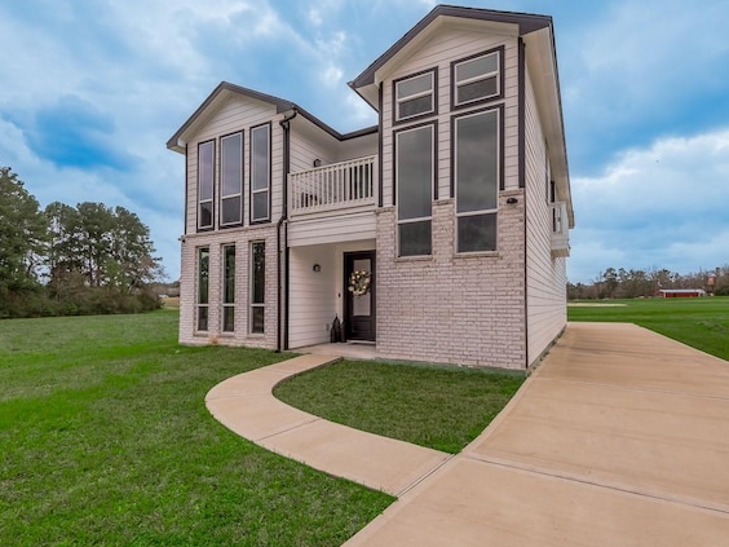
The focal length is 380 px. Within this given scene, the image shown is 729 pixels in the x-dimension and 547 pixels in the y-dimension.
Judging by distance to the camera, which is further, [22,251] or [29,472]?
[22,251]

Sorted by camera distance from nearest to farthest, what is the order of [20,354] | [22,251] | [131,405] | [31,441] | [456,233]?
[31,441] → [131,405] → [456,233] → [20,354] → [22,251]

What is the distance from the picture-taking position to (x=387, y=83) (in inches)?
313

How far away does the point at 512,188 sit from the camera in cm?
655

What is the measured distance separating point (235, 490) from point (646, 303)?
170 feet

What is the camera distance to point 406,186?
7.61m

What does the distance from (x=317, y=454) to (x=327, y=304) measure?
23.7 ft

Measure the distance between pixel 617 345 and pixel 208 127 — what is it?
1260 cm

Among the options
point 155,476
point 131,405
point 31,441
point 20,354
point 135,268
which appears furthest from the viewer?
point 135,268

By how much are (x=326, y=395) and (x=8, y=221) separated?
3134cm

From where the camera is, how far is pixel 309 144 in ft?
33.1

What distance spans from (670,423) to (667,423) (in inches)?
1.1

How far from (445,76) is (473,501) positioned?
709cm

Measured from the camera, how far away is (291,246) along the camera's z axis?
30.2 ft

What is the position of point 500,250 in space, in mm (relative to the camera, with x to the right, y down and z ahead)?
(2325, -399, 6632)

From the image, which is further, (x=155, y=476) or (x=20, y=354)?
(x=20, y=354)

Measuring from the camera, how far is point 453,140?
23.4 feet

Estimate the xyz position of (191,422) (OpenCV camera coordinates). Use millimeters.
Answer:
(-1907, 1640, 4195)

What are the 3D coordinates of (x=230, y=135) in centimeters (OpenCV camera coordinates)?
(-357, -369, 1013)

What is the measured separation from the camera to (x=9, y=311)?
2625cm

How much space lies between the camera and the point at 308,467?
3.04 metres

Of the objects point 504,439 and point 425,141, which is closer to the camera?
point 504,439

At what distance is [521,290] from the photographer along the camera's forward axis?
21.2 feet
